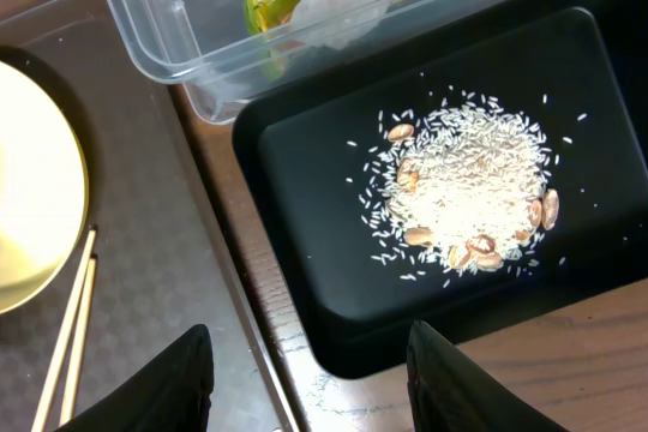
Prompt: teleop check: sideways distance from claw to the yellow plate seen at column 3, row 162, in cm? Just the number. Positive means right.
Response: -22.2

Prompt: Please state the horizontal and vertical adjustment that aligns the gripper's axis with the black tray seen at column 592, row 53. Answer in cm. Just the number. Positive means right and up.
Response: [19.9, 6.2]

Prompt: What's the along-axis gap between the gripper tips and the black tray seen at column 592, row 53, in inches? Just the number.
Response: 8.6

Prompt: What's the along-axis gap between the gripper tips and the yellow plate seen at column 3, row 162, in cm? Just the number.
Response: 20.1

